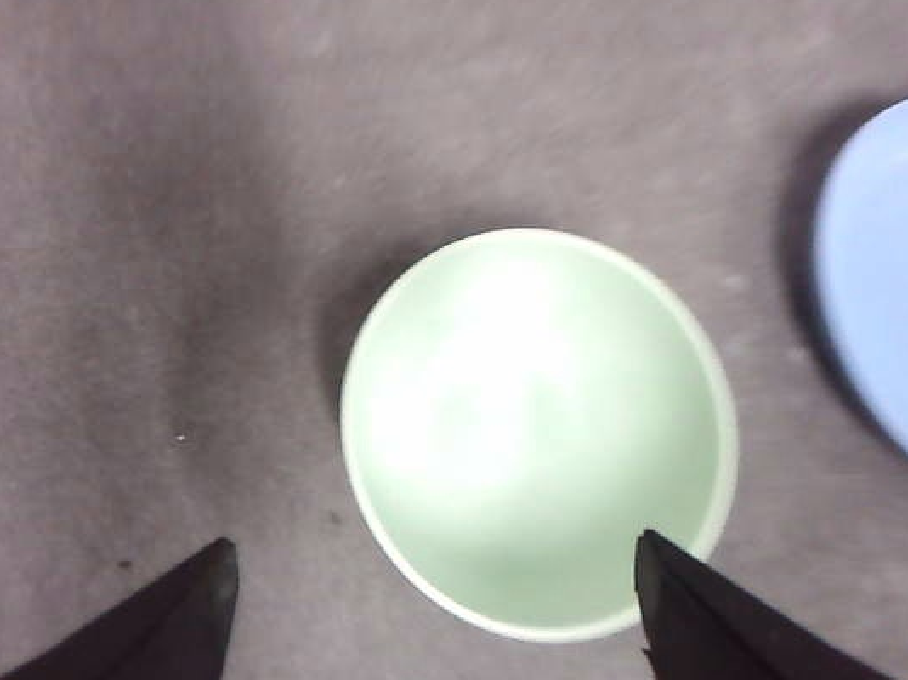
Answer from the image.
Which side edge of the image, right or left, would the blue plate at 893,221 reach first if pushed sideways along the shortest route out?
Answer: Right.
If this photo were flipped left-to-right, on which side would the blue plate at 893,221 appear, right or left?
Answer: Left.
